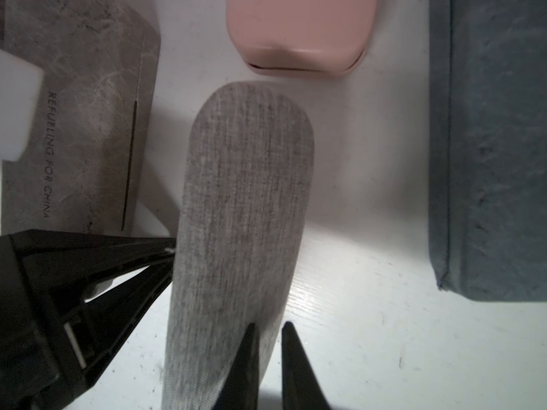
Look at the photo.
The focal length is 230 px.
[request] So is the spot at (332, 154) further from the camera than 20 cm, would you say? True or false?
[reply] False
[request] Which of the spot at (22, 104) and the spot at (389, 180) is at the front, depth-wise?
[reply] Between the spot at (22, 104) and the spot at (389, 180), the one that comes first in depth is the spot at (22, 104).
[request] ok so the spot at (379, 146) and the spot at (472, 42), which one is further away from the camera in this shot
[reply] Of the two, the spot at (379, 146) and the spot at (472, 42), the farther is the spot at (379, 146).
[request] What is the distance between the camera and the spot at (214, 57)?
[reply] In camera coordinates, the spot at (214, 57) has a depth of 13.4 cm.
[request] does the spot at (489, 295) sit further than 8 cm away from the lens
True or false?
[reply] True
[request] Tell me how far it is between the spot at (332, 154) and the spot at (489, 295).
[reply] The direct distance between the spot at (332, 154) and the spot at (489, 295) works out to 9.7 cm.
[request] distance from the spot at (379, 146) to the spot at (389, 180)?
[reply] The distance separating the spot at (379, 146) and the spot at (389, 180) is roughly 2.0 cm.
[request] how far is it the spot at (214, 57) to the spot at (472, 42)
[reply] distance from the spot at (214, 57) to the spot at (472, 42) is roughly 12.4 cm
